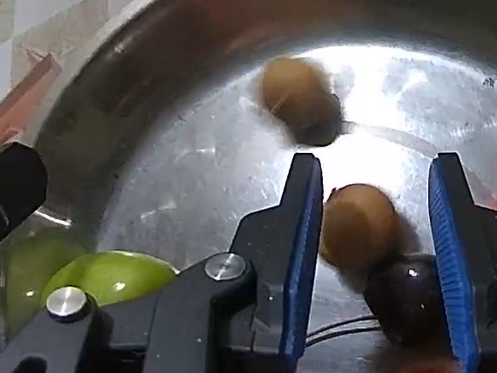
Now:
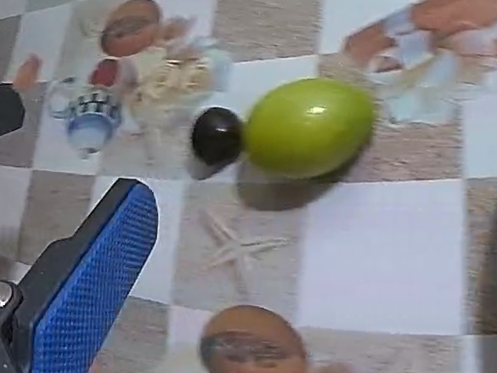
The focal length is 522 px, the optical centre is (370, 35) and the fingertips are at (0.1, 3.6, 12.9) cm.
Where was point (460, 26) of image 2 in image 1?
[9, 133]
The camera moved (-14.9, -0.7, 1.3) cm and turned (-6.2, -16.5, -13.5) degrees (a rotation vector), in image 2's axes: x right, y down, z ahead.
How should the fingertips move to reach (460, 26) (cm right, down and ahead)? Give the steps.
In image 1: (9, 133)
Lens distortion: too large to triangulate
Depth ≈ 22.8 cm
Right of the camera = (x − centre x) × depth / focal length = (460 − 370) × 22.8 / 522 = 3.9 cm
Down from the camera = (y − centre y) × depth / focal length = (26 − 35) × 22.8 / 522 = -0.4 cm
From the fingertips = (right, down, depth) − fingertips = (3.9, -0.4, 22.8) − (0.1, 3.6, 12.9) = (3.8, -4.0, 9.9) cm
Would closing now pinch that exact spot? no
